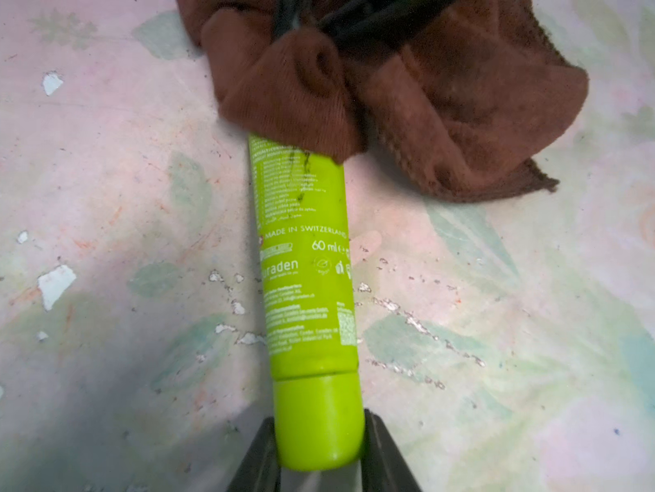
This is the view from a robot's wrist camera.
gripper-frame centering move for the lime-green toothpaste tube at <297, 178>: 0.009 m to the left, then 0.068 m up
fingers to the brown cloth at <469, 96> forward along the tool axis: 0.078 m
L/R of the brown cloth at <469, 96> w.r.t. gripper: right
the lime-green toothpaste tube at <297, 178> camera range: 0.098 m
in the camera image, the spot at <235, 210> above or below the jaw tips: above
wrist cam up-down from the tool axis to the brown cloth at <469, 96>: 0.093 m up
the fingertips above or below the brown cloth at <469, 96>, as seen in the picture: below
